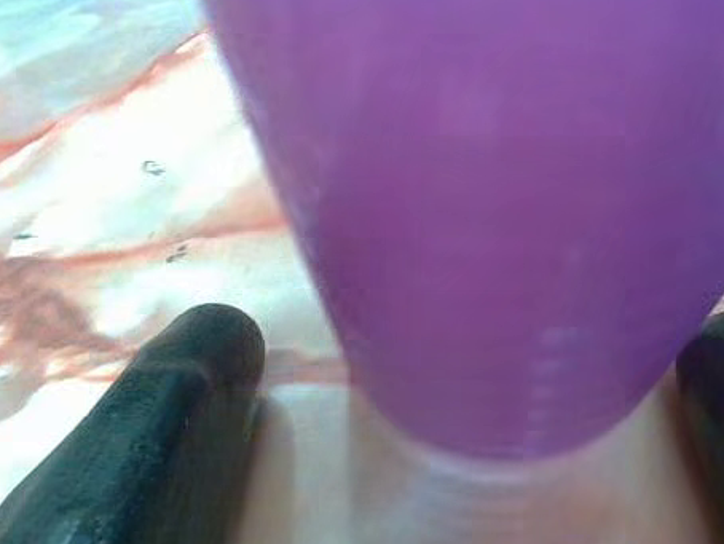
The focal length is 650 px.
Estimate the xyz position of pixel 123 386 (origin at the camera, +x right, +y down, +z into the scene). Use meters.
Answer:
(-0.027, 0.013, 0.076)

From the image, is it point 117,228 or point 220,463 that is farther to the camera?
point 117,228

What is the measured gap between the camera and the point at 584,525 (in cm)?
8.9

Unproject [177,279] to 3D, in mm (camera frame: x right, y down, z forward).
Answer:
(-37, 2, 136)

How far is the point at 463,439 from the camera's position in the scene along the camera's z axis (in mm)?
99

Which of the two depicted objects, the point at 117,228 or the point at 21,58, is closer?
the point at 117,228

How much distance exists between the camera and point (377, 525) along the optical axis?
0.093 meters

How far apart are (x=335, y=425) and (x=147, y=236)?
6.7 centimetres

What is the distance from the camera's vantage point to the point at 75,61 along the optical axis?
21.3 cm

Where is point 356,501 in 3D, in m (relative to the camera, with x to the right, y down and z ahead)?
(-0.001, 0.035, 0.096)

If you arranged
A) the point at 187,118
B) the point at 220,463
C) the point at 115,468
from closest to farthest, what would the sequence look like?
the point at 115,468
the point at 220,463
the point at 187,118

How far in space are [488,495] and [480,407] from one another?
1.3 centimetres

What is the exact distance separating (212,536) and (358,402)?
34 millimetres

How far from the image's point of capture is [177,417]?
0.234ft

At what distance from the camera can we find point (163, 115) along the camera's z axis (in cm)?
18.4

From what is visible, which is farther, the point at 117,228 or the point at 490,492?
the point at 117,228

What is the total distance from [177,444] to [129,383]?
0.011m

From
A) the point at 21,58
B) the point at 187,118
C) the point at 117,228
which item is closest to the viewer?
the point at 117,228

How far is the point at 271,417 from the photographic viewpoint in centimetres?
10.9

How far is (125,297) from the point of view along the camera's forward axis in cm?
13.4

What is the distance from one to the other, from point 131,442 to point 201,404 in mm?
11

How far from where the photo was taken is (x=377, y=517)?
94mm

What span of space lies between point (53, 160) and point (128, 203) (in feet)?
0.100
